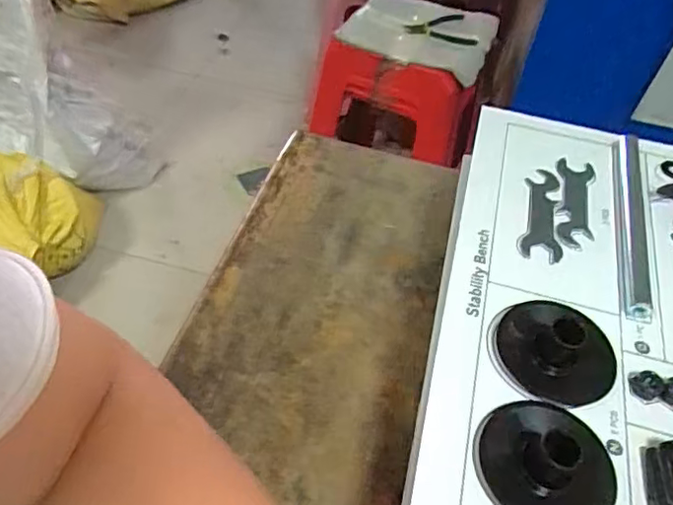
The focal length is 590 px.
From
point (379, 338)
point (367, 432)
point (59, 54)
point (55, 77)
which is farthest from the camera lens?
point (59, 54)

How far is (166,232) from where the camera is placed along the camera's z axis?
1.43 meters

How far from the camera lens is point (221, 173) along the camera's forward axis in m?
1.63

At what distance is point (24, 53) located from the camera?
3.837 feet

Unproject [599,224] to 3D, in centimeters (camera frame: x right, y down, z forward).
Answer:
(19.1, -2.0, 43.1)

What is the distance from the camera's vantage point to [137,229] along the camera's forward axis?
143.1cm

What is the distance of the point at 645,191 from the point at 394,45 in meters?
0.82

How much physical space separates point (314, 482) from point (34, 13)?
1.11m

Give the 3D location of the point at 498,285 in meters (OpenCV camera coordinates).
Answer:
(0.107, 0.022, 0.393)

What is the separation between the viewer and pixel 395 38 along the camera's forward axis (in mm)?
1177

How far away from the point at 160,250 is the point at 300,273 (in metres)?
1.00

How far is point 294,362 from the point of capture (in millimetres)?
428

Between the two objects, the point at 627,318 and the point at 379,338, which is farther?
the point at 379,338

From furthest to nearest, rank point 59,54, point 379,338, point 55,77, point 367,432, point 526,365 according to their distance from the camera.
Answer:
point 59,54
point 55,77
point 379,338
point 367,432
point 526,365

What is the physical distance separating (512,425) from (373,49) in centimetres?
100.1

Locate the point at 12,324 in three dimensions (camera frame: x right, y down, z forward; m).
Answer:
(-0.121, 0.027, 0.222)

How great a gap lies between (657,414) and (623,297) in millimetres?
80

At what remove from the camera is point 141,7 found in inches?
81.05

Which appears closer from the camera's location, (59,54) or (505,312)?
(505,312)

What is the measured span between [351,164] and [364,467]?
29.6cm

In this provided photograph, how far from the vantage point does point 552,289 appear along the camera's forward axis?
0.39 m

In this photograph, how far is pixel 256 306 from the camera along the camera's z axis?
459 mm

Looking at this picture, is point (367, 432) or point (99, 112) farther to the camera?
point (99, 112)
